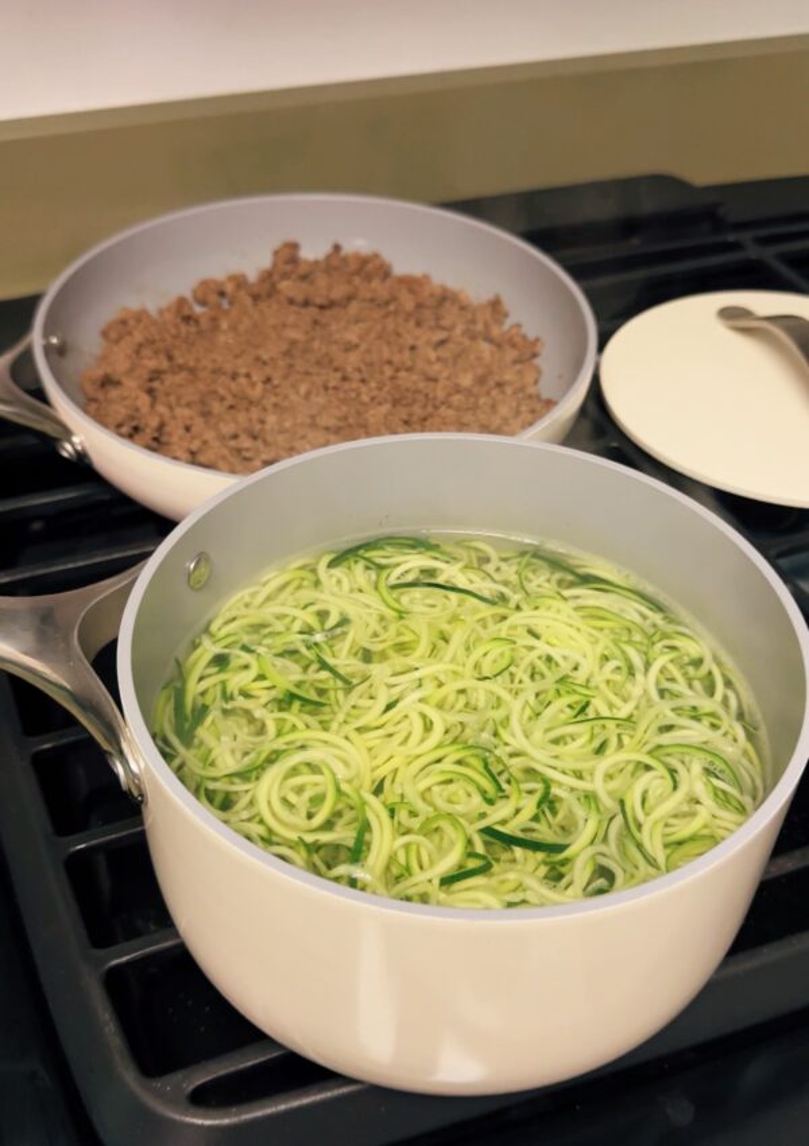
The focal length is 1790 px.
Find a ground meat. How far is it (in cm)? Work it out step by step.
Position in the image: (309, 364)
Edges: (82, 376), (540, 348)
Size in the image = √((540 - 82)² + (376 - 348)²) = 459 px
Real size ≈ 21.2 cm
Distance from the camera = focal length · real size / size in the image = 1790 · 21.2 / 459 = 82.7 cm
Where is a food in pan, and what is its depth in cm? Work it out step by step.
Position in the image: (463, 724)
Edges: (161, 697), (759, 751)
Size in the image = √((759 - 161)² + (751 - 697)²) = 600 px
Real size ≈ 21.7 cm
Distance from the camera = focal length · real size / size in the image = 1790 · 21.7 / 600 = 64.7 cm
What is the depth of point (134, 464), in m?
0.738
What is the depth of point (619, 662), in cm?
67.3
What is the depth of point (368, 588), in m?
0.697
